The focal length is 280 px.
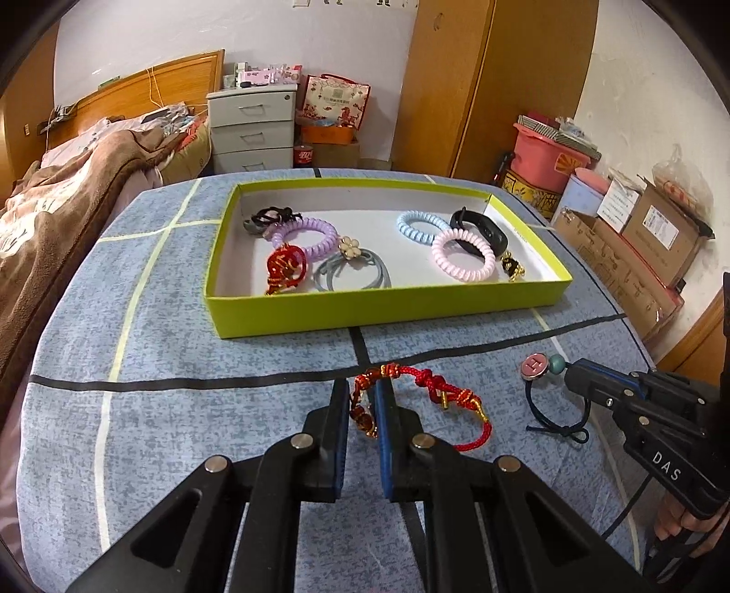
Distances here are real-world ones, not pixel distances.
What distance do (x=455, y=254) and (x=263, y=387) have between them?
18.8 centimetres

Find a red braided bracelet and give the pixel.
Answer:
(429, 381)

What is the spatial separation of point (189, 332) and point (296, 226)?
0.406ft

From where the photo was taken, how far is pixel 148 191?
263mm

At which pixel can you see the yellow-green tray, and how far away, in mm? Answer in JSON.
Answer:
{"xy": [388, 308], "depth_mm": 159}

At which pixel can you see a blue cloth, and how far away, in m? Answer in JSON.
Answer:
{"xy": [183, 365], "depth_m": 0.132}

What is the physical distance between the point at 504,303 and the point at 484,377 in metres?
0.06

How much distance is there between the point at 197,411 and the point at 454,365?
144 millimetres

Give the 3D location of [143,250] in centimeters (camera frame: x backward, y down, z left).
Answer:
(-18.9, -5.6, 19.2)

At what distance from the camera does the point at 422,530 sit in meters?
0.09

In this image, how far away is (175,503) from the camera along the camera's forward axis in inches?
1.81

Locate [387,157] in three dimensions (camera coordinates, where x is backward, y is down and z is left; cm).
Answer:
(-161.6, -101.9, -17.4)

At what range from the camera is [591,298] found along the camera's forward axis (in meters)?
0.23

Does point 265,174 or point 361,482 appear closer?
point 361,482

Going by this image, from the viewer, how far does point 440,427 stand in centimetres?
13.1

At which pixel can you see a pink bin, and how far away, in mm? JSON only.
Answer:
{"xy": [548, 157], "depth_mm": 717}

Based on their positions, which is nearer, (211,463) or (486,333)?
(211,463)

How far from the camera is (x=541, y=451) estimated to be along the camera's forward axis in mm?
124

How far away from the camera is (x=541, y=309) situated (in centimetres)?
20.6

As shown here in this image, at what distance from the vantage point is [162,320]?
0.487ft

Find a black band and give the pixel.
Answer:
(482, 228)

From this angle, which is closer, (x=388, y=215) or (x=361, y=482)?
(x=361, y=482)

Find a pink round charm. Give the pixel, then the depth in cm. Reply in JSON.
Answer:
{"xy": [535, 366], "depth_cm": 15.3}
